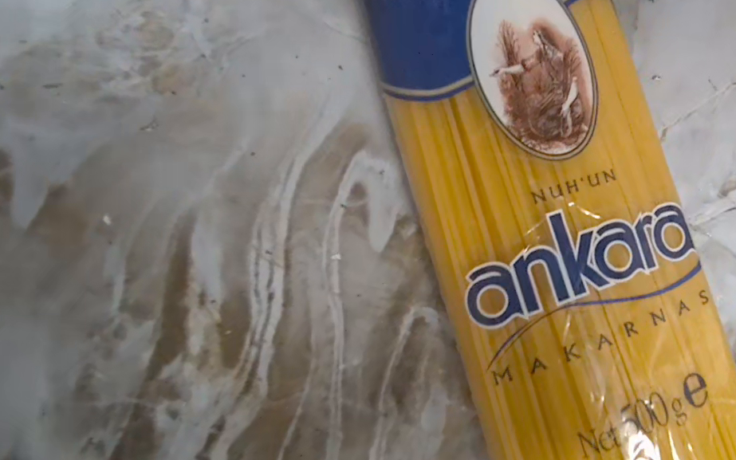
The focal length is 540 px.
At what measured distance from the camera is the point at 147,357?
168mm

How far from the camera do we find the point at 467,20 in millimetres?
157

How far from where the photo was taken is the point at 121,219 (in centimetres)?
17.6

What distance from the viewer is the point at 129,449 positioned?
0.164 metres

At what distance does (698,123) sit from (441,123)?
104 mm

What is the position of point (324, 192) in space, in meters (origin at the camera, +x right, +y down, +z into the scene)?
(-0.011, -0.010, 0.177)

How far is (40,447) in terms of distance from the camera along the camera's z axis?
16.5cm

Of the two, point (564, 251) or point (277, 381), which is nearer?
point (564, 251)

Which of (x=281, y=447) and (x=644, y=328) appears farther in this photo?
(x=281, y=447)

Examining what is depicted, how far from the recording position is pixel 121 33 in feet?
0.610

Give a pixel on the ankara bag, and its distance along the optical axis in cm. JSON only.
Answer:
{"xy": [566, 266], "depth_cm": 14.4}

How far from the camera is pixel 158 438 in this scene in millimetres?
164

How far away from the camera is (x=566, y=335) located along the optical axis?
14.1 centimetres

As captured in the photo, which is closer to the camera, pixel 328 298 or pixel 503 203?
pixel 503 203

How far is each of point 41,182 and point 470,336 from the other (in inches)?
4.91

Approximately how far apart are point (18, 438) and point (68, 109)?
0.084 m

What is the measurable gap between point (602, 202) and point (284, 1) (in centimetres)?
11.8

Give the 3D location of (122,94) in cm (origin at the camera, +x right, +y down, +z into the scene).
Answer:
(-6.7, -3.6, 18.3)
